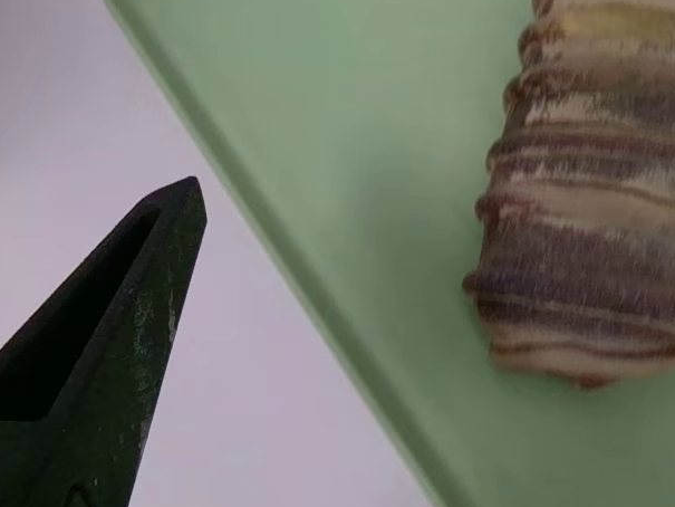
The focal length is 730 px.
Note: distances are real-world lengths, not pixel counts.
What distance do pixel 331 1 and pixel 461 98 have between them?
0.210 feet

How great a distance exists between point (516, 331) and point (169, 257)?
107 mm

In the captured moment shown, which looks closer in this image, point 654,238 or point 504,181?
point 654,238

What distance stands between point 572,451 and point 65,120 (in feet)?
0.72

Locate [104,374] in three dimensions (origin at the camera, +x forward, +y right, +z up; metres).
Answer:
(0.085, -0.026, -0.014)

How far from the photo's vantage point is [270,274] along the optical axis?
246mm

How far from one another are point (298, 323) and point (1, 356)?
0.514 ft

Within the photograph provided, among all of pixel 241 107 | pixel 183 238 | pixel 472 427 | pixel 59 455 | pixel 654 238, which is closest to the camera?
pixel 59 455

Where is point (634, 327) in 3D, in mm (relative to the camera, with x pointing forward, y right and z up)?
(170, 72, -18)

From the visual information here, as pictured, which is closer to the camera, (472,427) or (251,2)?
(472,427)

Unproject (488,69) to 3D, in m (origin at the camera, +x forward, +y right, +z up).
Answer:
(0.239, 0.051, 0.062)

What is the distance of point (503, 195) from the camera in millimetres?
189

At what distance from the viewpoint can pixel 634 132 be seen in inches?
6.87

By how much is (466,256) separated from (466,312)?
1.8cm

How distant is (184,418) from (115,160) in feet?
0.33

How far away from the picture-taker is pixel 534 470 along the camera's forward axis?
204 mm

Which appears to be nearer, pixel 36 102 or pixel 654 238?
pixel 654 238

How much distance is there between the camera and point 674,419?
19.6 centimetres

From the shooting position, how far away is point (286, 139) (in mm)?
254

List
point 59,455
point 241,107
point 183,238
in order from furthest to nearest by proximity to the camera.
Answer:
point 241,107 > point 183,238 > point 59,455

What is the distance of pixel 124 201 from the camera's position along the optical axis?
27.0 cm

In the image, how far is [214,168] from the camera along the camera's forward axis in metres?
0.25

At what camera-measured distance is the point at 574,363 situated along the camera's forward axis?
0.579 ft
